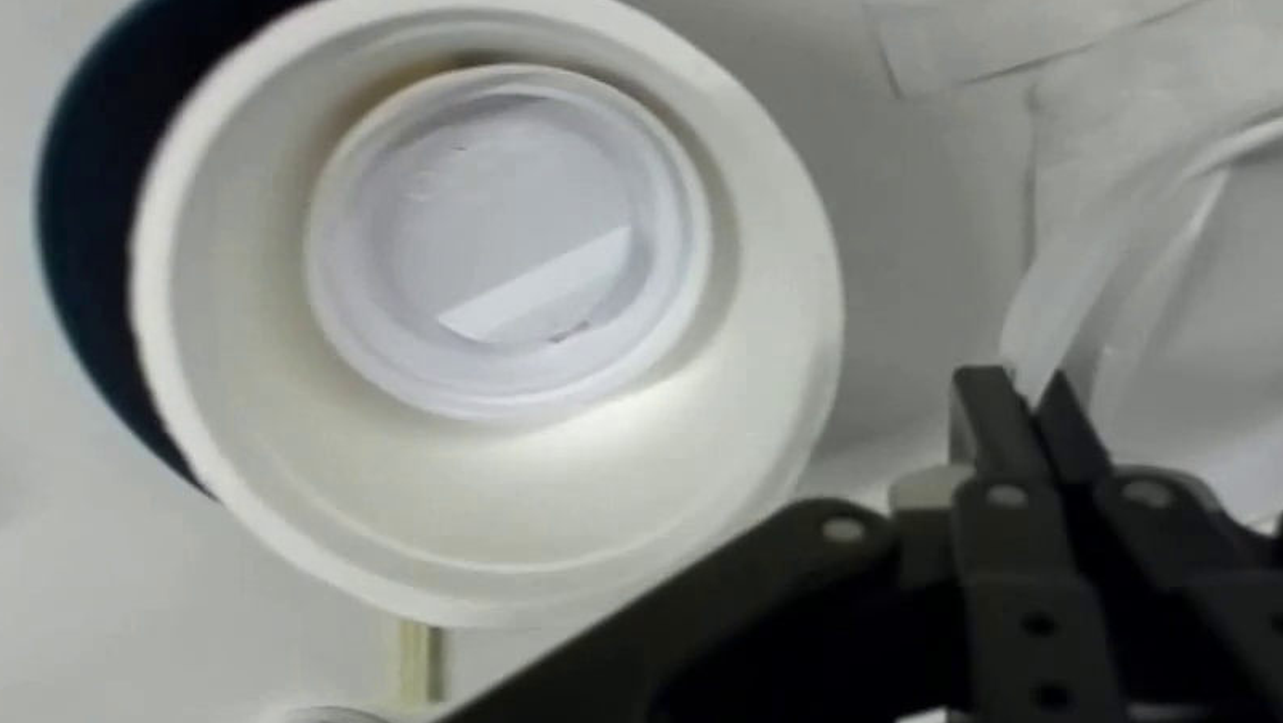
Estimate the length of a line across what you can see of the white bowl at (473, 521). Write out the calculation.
Real size ≈ 15.0 cm
Opposite edges: (193, 464), (767, 120)
Apparent size = sqrt((767 - 193)^2 + (464 - 120)^2) = 669 px
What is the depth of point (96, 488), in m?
0.384
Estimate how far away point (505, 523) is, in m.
0.297
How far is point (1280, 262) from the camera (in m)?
0.180
